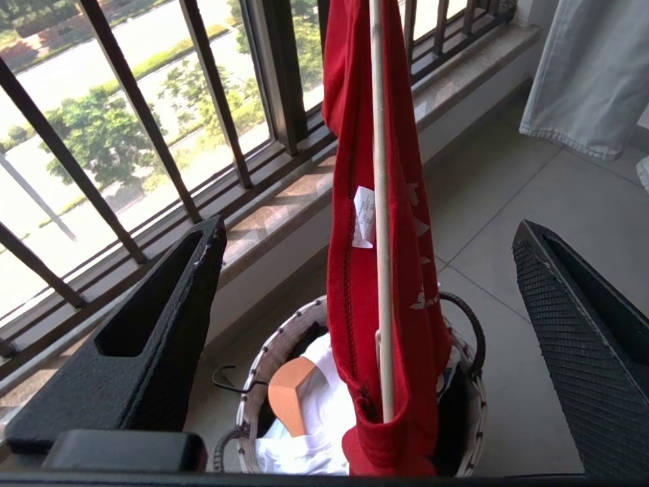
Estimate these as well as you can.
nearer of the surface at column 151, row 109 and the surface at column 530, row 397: surface at column 151, row 109
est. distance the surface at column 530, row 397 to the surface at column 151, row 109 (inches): 30.9
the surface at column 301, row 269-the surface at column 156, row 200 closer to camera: surface at column 156, row 200
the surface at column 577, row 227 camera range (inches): 38.9
